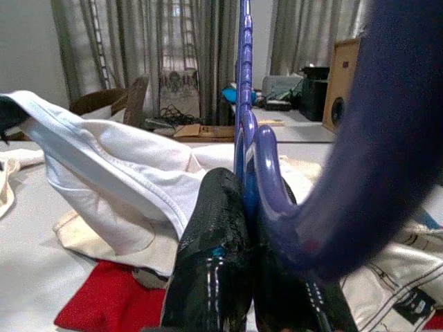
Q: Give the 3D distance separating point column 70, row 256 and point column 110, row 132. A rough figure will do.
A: Estimated: 20cm.
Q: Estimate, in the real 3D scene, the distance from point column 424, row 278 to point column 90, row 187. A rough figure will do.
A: It comes to 34cm.
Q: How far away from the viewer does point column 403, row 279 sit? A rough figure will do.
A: The camera is 28cm from point column 403, row 279.
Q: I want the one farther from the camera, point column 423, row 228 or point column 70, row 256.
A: My answer is point column 70, row 256.
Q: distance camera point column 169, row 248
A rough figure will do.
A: Estimated at 30cm.
